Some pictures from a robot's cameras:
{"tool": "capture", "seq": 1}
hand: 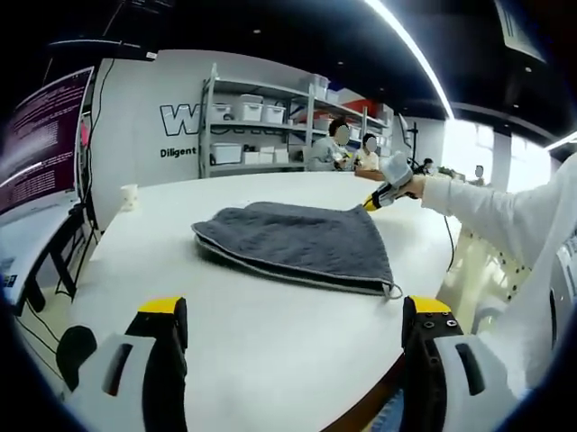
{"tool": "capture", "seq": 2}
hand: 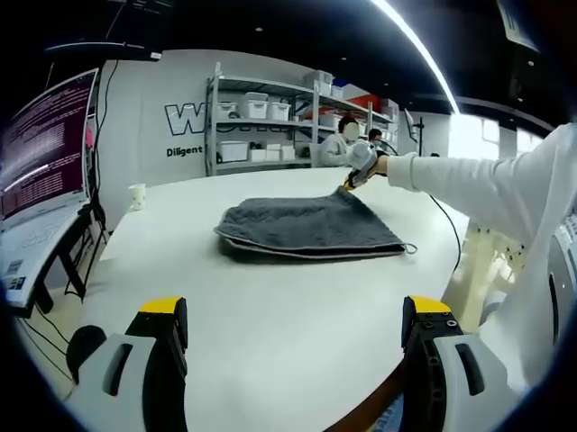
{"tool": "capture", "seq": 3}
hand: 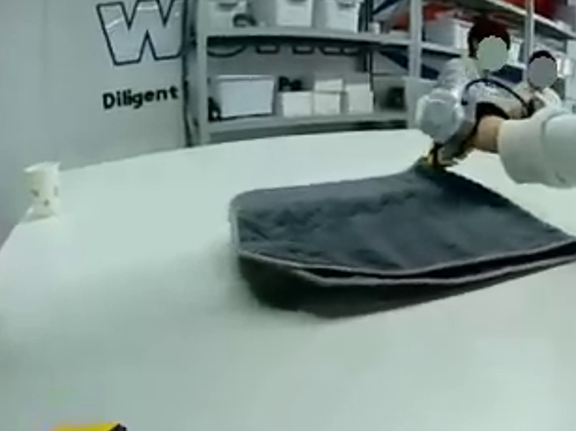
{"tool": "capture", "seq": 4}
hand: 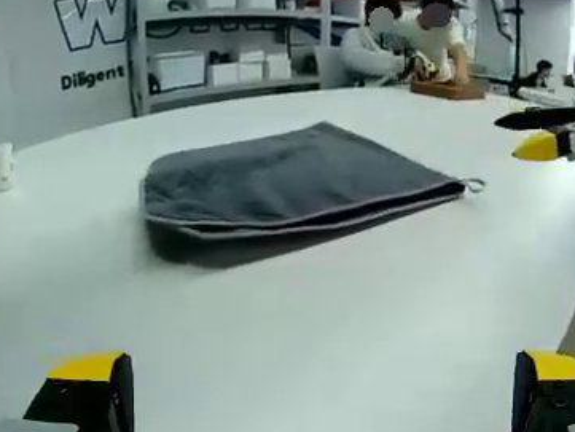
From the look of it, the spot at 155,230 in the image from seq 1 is 0.4 meters from the camera.
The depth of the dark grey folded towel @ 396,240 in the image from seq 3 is 0.4 meters.
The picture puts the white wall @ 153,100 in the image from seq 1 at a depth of 1.7 meters.
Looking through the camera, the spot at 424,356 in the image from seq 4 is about 0.2 meters away.
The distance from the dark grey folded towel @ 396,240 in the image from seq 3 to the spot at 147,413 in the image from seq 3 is 0.3 meters.
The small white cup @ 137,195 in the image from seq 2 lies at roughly 0.5 meters from the camera.
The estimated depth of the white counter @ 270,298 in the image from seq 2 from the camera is 0.2 meters.
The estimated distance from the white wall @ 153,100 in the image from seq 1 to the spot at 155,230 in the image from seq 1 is 2.6 meters.
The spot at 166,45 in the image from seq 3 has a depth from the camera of 2.5 meters.
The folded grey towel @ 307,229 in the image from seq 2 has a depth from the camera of 0.4 meters.
